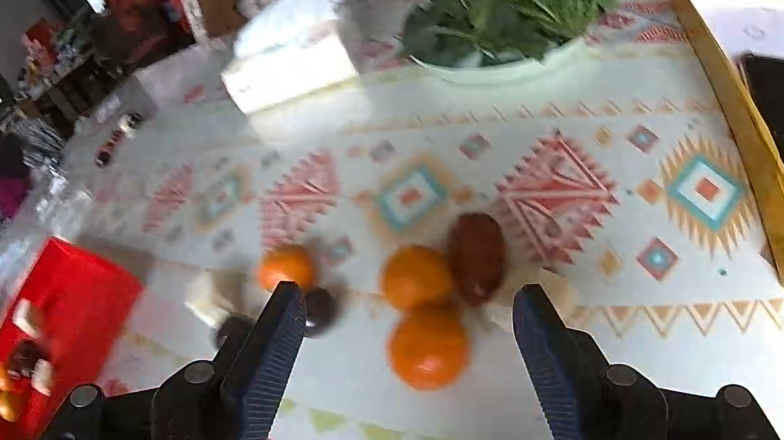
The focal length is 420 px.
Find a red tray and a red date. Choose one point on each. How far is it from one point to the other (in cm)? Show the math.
Red tray: at (77, 290), depth ≈ 33.3 cm
Red date: at (477, 255), depth ≈ 19.3 cm
Difference in the image plane ≈ 38.8 cm
Depth difference = 33.3 - 19.3 = 14.0 cm
Distance = sqrt(difference in the image plane^2 + depth difference^2) = sqrt(38.8^2 + 14.0^2) = 41.2 cm
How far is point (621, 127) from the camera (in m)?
0.249
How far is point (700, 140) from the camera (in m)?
0.218
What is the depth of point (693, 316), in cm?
15.4
